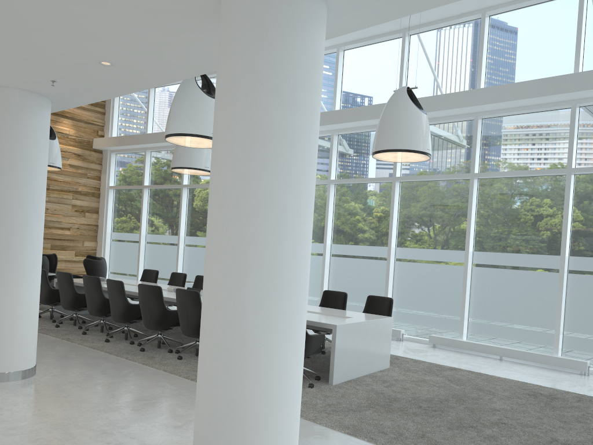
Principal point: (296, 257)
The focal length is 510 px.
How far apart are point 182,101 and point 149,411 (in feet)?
14.3

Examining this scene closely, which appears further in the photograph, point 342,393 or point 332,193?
point 332,193

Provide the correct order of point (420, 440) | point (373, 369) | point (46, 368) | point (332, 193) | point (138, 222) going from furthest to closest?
point (138, 222) > point (332, 193) > point (373, 369) > point (46, 368) > point (420, 440)

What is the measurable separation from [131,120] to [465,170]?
34.2 feet

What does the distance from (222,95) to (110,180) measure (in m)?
13.8

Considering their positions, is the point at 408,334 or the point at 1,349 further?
the point at 408,334

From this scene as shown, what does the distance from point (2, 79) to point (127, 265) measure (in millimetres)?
10711

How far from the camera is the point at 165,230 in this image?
14.6 m

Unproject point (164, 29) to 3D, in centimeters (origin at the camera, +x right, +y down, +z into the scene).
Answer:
(-94, -163, 365)

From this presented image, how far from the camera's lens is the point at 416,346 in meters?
9.35

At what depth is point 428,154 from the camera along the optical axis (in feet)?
24.3

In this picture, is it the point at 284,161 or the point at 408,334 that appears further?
the point at 408,334

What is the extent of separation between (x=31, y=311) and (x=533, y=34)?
882cm

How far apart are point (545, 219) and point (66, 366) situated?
7.59m

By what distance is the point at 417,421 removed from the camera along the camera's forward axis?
16.4 ft

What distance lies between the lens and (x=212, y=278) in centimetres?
299

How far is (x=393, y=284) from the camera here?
1037 centimetres

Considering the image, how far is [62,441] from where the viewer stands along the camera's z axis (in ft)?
13.1

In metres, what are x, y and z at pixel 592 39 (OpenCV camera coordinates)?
(4.72, -3.49, 8.18)

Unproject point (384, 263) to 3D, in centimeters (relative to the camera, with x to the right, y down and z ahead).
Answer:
(180, 12, 1053)

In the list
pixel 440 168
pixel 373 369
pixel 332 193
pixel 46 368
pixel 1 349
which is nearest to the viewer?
pixel 1 349

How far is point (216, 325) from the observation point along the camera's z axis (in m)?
2.95

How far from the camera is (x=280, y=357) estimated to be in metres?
2.95
